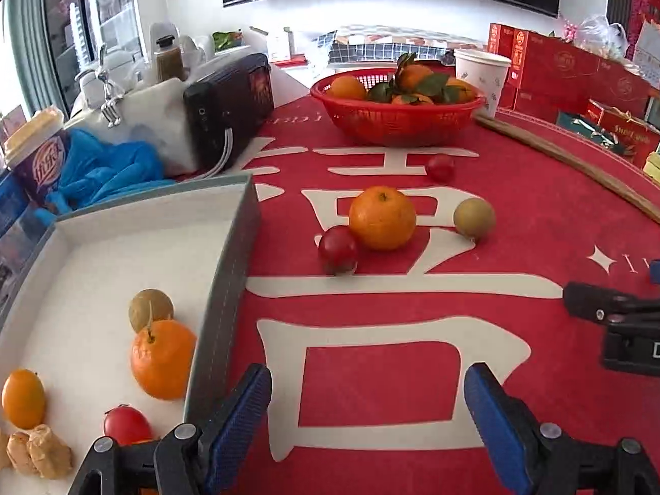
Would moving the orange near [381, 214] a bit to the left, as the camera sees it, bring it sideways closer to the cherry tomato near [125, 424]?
yes
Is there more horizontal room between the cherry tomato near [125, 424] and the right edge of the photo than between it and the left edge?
yes
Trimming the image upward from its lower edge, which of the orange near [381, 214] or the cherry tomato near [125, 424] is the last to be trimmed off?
the orange
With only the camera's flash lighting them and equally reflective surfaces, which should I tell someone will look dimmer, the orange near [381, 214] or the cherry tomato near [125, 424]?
the orange
